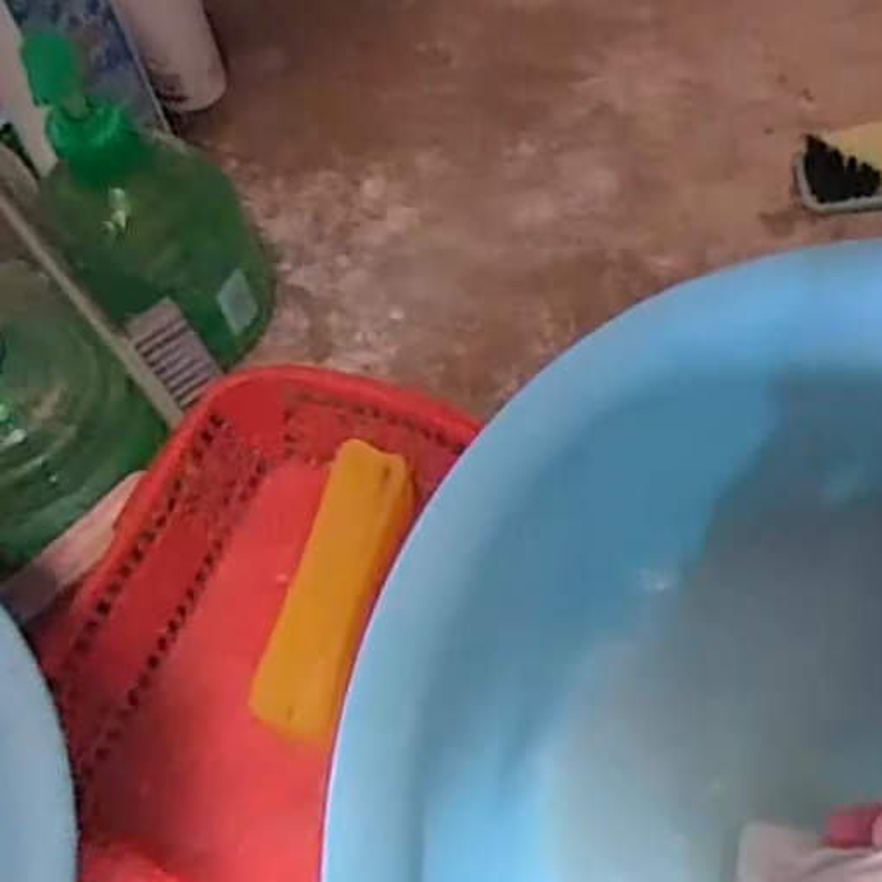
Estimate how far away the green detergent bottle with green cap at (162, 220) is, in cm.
44.9
